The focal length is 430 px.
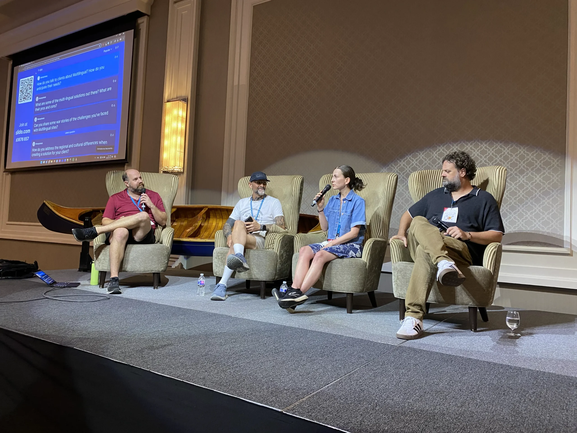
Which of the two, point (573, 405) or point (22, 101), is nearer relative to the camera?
point (573, 405)

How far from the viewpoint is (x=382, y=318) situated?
2613 mm

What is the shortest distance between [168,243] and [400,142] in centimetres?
221

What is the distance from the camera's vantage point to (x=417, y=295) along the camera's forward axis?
7.18 feet

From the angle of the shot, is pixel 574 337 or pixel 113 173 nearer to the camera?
pixel 574 337

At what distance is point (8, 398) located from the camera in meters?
1.26

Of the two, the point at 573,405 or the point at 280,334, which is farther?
the point at 280,334

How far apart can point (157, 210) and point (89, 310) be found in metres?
1.27

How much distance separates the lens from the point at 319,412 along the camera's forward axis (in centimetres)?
112

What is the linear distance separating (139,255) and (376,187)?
190 centimetres

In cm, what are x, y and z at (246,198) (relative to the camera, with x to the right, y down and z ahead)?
(-34, -15, 351)

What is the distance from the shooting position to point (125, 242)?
3.36 meters

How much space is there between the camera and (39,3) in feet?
22.2

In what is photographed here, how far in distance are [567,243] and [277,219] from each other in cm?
214

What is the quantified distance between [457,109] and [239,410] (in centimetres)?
326

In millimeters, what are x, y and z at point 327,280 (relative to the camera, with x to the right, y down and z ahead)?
(246, 407, 2736)

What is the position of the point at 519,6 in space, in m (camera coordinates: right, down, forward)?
(1.82, -1.65, 3.40)

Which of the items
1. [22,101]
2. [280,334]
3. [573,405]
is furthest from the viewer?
[22,101]

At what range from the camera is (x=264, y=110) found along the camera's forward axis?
15.5 ft

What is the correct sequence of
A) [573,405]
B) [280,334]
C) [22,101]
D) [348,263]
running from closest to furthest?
[573,405]
[280,334]
[348,263]
[22,101]

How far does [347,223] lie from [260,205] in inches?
32.6

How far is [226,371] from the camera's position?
143 cm

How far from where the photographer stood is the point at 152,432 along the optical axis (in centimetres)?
104
